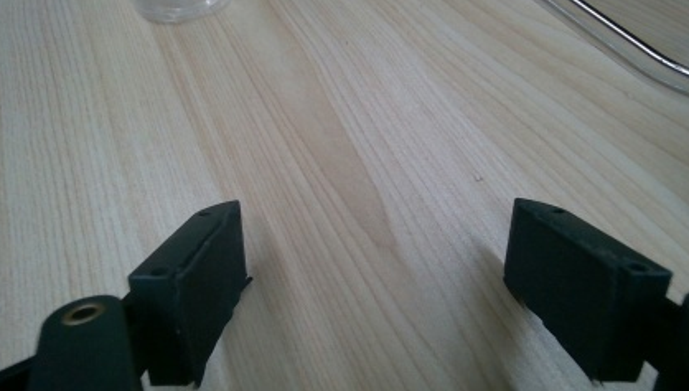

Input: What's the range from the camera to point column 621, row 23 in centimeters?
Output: 15.7
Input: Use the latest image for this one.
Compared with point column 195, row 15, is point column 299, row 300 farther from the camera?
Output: no
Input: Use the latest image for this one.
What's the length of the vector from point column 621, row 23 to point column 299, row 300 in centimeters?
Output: 18.1
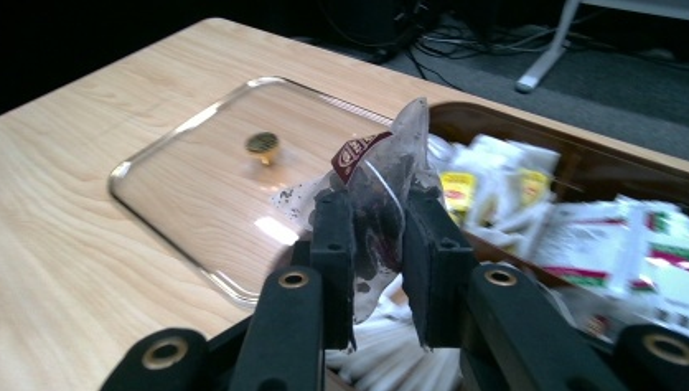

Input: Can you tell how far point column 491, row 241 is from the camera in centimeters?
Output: 24.4
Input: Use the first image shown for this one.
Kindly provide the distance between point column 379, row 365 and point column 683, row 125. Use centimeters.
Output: 13.8
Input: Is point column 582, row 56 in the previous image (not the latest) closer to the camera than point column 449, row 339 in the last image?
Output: no
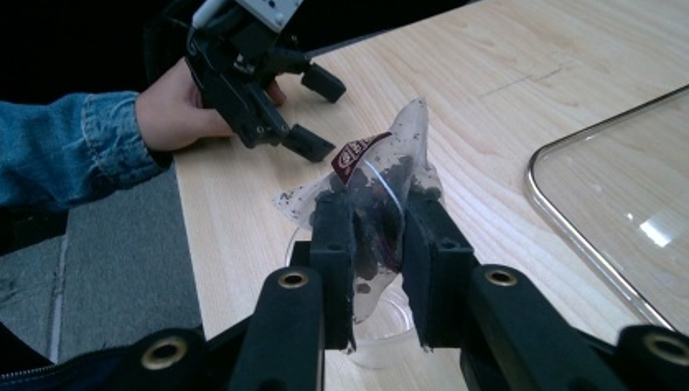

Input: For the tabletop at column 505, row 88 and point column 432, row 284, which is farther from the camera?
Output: tabletop at column 505, row 88
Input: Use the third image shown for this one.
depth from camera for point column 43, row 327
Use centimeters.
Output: 99.2
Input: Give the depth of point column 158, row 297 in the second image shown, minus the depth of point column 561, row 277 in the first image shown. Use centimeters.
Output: 20.7
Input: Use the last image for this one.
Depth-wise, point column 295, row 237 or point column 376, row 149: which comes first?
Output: point column 376, row 149
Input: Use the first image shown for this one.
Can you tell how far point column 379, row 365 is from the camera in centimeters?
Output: 9.1
